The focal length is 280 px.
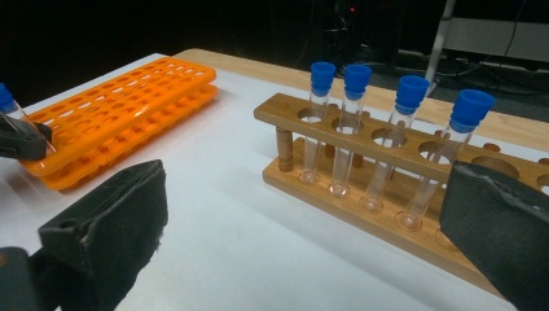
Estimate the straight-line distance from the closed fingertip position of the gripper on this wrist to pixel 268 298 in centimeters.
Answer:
12.8

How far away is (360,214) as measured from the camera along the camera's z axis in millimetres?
228

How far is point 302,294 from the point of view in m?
0.198

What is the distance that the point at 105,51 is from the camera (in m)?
1.115

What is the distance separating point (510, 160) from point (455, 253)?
0.247ft

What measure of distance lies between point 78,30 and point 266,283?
119.4 cm

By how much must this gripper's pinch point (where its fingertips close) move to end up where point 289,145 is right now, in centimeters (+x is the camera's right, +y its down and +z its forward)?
(0.5, -1.5, 14.0)

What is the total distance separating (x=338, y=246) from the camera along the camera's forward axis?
224 mm

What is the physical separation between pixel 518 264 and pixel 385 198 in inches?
7.01

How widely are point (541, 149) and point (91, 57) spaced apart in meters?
1.310

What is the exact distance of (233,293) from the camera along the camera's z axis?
0.666 feet

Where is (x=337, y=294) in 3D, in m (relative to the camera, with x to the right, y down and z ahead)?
(0.044, 0.098, 0.196)

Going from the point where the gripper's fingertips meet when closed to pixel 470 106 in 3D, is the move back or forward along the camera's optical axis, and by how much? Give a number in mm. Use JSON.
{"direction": "forward", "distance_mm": 29}

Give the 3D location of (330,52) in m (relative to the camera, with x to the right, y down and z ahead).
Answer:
(0.357, -0.642, 1.760)

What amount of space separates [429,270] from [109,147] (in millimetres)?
335

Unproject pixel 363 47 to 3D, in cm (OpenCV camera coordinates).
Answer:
(67.3, -81.2, 211.4)

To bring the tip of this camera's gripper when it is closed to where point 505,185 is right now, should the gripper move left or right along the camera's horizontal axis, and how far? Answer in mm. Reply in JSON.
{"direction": "right", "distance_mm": 48}

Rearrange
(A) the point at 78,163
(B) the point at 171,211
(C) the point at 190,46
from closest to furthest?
(B) the point at 171,211 → (A) the point at 78,163 → (C) the point at 190,46

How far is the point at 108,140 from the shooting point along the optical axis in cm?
32.4

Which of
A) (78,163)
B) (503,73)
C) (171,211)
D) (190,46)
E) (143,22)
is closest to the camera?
(171,211)

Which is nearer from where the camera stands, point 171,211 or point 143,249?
point 143,249

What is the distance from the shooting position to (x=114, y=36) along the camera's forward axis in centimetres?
113.8

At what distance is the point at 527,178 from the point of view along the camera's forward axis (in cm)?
15.2

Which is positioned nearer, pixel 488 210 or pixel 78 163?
pixel 488 210

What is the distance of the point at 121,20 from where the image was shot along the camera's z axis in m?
1.141

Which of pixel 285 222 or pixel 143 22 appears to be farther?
pixel 143 22

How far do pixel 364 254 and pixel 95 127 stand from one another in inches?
11.92
